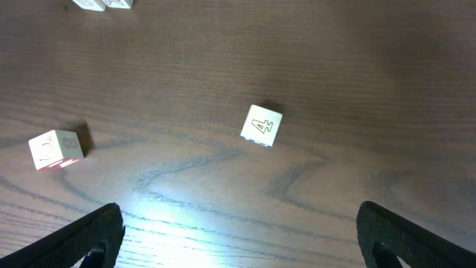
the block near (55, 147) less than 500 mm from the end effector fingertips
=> yes
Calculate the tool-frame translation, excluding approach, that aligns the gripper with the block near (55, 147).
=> left 174 mm, down 37 mm
